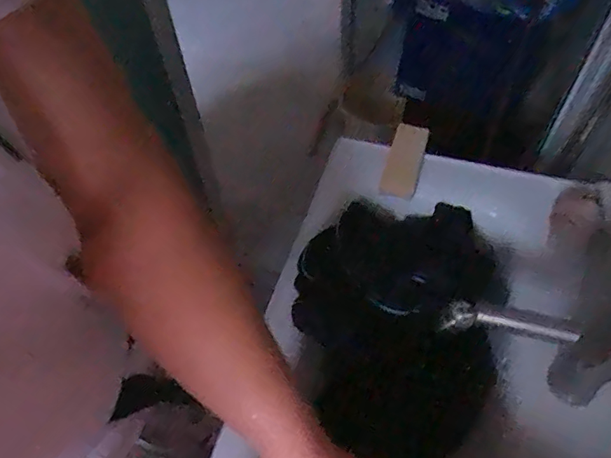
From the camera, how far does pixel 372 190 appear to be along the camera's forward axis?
2.149ft

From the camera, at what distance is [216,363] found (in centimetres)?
30.3

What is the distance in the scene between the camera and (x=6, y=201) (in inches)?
8.37

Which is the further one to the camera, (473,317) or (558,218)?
(558,218)

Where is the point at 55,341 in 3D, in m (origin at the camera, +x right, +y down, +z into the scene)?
(-0.152, 0.069, 0.296)

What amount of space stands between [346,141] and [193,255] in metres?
0.424

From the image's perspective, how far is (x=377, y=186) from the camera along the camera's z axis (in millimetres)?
655

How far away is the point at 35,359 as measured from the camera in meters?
0.282

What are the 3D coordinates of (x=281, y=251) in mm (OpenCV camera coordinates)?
(-28, 27, 579)

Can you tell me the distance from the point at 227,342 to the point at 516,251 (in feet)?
1.415

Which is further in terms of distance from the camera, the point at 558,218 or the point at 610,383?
the point at 558,218

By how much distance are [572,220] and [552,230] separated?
0.026m

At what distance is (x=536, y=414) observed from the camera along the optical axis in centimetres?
49.5

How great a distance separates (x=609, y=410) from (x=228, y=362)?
39.7 cm

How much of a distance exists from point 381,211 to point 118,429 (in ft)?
1.330

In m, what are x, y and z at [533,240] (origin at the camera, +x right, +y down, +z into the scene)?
(0.291, 0.014, 0.580)

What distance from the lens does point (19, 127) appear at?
223 mm

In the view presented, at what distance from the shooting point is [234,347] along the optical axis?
0.984 feet

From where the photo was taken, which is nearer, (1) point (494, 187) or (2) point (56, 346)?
(2) point (56, 346)

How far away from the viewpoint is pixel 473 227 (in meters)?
0.627

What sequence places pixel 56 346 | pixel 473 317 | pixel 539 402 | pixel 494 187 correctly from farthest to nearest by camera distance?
pixel 494 187 > pixel 539 402 > pixel 473 317 > pixel 56 346

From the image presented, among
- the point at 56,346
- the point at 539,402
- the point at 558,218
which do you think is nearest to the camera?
the point at 56,346

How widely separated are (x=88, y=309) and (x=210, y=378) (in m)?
0.092
